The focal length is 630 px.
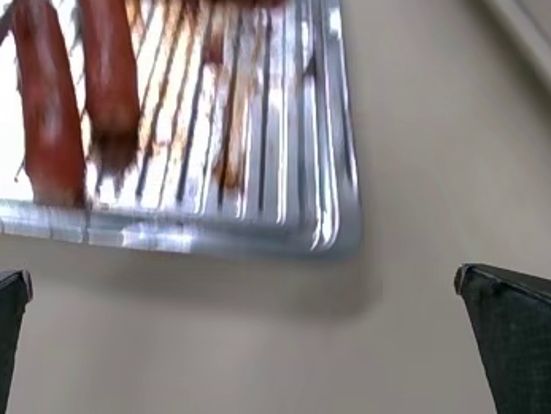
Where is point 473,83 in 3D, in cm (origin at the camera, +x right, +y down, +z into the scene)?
(9.0, -5.6, 29.7)

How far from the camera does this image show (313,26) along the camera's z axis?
0.966ft

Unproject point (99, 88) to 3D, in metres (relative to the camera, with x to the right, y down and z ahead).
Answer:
(-0.061, -0.041, 0.215)

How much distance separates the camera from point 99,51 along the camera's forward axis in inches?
8.88

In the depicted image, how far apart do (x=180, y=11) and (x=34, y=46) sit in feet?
0.262

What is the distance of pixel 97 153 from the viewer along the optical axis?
0.212 metres

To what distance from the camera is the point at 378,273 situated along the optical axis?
0.204 metres

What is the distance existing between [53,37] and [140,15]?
0.181ft

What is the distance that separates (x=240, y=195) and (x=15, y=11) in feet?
0.392

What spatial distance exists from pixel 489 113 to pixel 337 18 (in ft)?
0.269

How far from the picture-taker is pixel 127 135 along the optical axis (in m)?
0.220

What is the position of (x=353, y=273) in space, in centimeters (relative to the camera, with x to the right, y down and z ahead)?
(2.4, 2.1, 20.2)

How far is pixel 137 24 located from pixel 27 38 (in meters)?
0.056

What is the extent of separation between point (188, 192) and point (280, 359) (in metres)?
0.067

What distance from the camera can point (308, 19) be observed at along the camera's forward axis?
0.297 meters

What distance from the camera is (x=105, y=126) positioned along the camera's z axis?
0.706 feet

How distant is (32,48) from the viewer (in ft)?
0.716

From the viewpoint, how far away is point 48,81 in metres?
0.209
